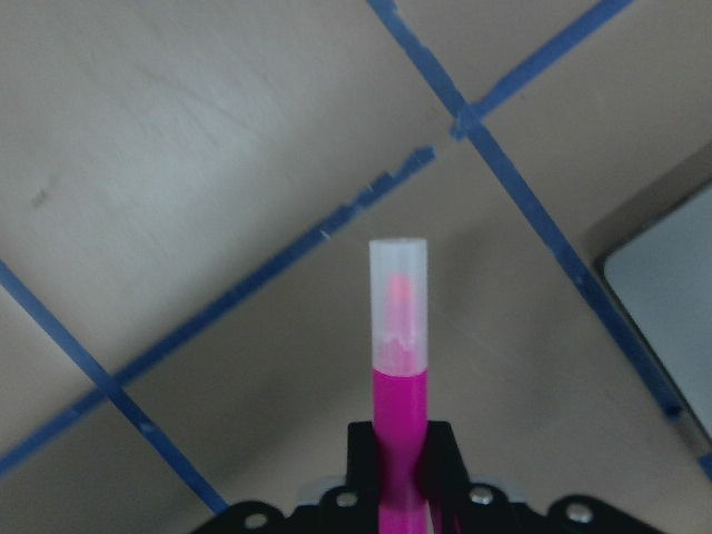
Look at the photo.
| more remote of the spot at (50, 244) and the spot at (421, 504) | The spot at (50, 244). |
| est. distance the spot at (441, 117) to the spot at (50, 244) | 207 millimetres. |
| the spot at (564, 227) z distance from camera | 259 millimetres. |
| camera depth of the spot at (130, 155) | 251 millimetres. |
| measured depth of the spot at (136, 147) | 250 millimetres. |
